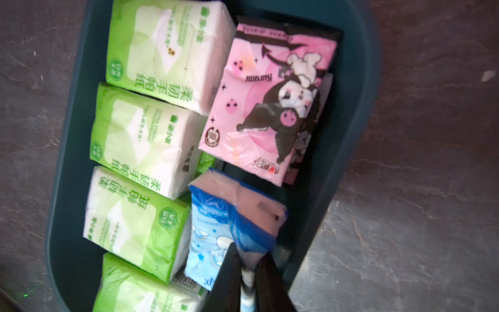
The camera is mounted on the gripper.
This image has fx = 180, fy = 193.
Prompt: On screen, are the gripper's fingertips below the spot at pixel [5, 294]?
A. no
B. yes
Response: A.

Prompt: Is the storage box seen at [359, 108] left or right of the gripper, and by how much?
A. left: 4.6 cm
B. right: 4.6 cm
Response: B.

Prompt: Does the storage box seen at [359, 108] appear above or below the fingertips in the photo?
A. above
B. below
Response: A.

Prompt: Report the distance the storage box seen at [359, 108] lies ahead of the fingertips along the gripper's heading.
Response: 1.1 cm.

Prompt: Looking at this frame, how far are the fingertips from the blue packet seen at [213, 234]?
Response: 2.0 cm.

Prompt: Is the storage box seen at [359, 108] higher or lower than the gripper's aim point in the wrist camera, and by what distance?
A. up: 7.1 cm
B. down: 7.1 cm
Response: A.

